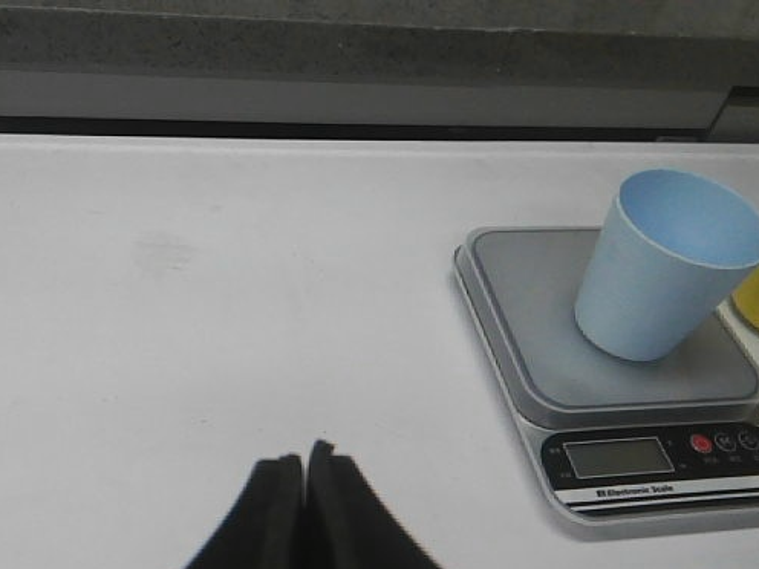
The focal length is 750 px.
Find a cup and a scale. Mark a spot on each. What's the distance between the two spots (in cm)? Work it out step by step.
Cup: at (674, 233), depth ~ 40.8 cm
Scale: at (671, 436), depth ~ 40.2 cm
Offset across the image ~ 10.9 cm
Depth offset = 40.8 - 40.2 = 0.6 cm
Total distance = sqrt(offset across the image**2 + depth offset**2) = sqrt(10.9**2 + 0.6**2) = 10.9 cm
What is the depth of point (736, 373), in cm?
41.9
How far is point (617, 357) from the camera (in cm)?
41.4
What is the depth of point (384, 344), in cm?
45.5
